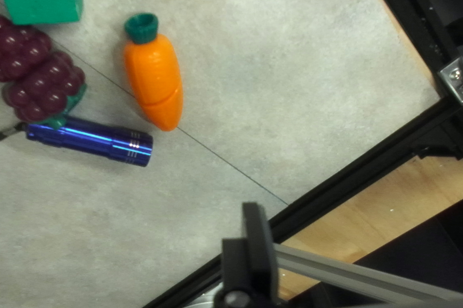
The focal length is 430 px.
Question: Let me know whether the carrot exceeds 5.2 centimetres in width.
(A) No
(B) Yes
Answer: A

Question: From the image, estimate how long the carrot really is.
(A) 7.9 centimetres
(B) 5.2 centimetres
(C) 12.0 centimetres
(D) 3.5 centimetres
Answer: A

